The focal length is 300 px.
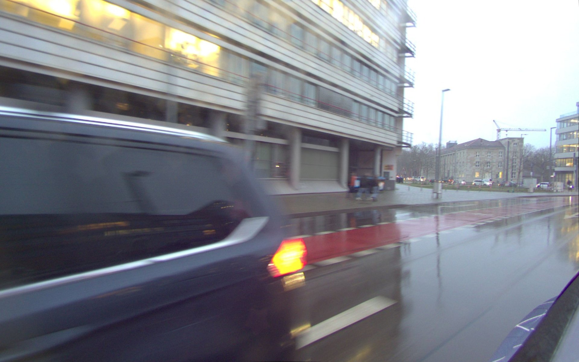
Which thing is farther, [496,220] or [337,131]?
[337,131]

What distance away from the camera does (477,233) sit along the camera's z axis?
844cm

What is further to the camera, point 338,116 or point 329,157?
point 329,157

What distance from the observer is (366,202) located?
1639 cm

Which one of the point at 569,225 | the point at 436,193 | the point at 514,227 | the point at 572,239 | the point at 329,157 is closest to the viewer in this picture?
the point at 572,239

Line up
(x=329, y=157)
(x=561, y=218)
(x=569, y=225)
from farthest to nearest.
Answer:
(x=329, y=157) → (x=561, y=218) → (x=569, y=225)

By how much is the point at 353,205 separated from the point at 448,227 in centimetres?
570

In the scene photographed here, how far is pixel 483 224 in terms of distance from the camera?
33.3ft

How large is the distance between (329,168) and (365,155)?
12.9 metres

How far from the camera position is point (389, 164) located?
3390 cm

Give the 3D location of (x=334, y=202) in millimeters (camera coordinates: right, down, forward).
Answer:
(2579, 1264, 15868)

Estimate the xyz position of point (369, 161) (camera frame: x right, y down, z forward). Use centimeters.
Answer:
(971, -177, 3457)

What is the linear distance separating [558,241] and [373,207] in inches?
315

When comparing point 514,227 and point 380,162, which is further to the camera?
point 380,162

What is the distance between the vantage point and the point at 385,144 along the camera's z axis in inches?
1340

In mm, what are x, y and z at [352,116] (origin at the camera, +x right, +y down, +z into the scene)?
(5226, -4630, 23472)

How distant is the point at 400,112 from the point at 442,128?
18.4 ft

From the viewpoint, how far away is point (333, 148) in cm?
2349

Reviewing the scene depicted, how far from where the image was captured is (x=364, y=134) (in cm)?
2481

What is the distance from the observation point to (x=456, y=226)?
9.79 meters

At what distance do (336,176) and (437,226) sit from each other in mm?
14791

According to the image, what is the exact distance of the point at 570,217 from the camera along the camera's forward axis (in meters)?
12.9

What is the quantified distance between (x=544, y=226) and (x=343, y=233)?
14525mm
